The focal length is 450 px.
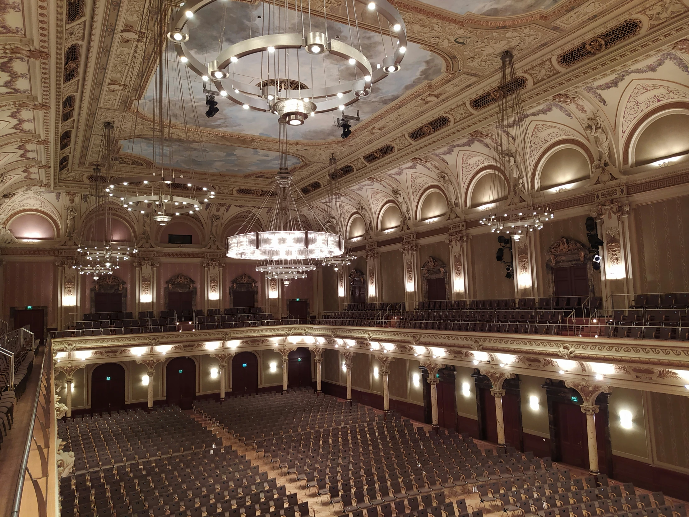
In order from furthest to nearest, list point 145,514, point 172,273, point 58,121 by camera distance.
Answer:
1. point 172,273
2. point 58,121
3. point 145,514

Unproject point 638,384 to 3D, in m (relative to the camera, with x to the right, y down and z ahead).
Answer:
(7.58, 3.24, 11.69)

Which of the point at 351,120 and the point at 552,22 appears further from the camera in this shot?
the point at 351,120

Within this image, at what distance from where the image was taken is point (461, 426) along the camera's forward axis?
20359mm

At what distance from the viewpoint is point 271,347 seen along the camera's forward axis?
25812mm

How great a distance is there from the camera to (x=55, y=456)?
17.9 ft

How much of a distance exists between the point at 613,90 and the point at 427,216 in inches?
404

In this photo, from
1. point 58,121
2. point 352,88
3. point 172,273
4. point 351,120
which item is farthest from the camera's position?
point 172,273

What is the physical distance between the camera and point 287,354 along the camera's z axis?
26.2m

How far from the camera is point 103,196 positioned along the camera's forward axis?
22.0 meters

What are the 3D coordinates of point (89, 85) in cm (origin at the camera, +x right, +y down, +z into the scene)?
(-690, -469, 1227)

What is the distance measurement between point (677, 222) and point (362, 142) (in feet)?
37.0

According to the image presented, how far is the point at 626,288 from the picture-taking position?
14.2 m

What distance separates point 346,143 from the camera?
19078 mm

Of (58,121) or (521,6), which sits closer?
(521,6)

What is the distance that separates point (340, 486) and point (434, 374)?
7498 millimetres

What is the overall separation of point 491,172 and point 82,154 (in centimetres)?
1650

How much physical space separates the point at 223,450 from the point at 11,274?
15.8 m

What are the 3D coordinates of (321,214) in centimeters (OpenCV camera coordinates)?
(-150, -283, 2892)

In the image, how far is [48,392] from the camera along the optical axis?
8750mm

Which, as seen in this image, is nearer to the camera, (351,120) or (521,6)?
(521,6)

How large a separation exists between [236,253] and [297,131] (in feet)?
23.1

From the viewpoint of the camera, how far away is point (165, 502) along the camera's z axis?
446 inches
